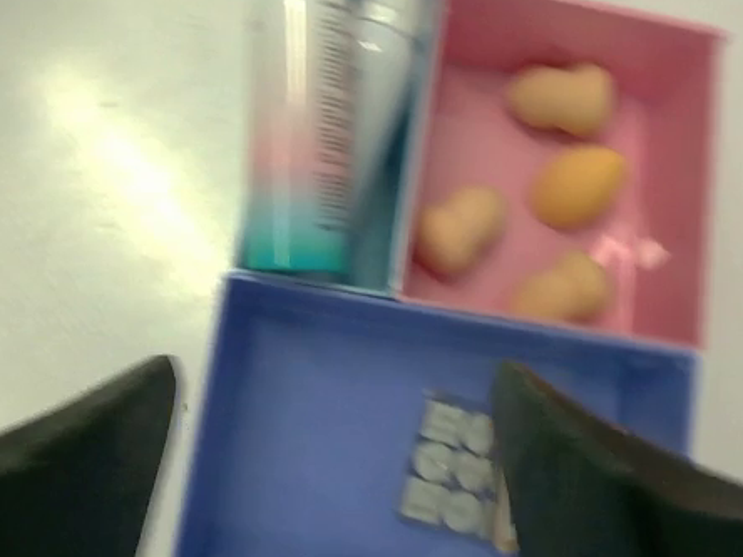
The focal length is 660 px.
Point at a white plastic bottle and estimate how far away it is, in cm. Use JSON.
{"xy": [302, 40], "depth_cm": 26.8}
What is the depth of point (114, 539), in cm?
11.3
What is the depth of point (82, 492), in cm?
10.0
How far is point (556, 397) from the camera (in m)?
0.116
